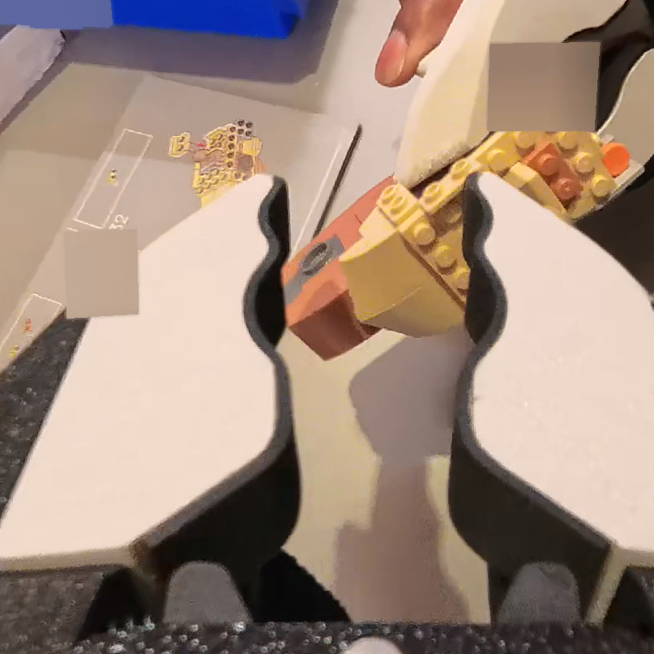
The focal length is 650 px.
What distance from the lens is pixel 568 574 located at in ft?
0.203

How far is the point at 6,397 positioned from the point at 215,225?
0.135ft

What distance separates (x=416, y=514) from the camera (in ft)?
0.860

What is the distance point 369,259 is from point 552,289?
2.67 inches

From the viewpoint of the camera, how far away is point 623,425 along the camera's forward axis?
7.4 centimetres

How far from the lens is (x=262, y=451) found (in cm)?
7.4

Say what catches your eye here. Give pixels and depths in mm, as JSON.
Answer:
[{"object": "tan lego model", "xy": [432, 245], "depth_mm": 150}]

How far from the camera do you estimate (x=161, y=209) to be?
0.322m

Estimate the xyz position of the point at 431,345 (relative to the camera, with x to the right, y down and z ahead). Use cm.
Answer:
(4.5, 0.6, 27.6)

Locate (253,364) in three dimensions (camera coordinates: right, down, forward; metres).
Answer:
(-0.009, 0.004, 0.084)

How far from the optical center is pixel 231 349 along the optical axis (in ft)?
0.284

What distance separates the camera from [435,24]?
0.578 feet

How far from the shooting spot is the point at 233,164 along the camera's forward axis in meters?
0.319
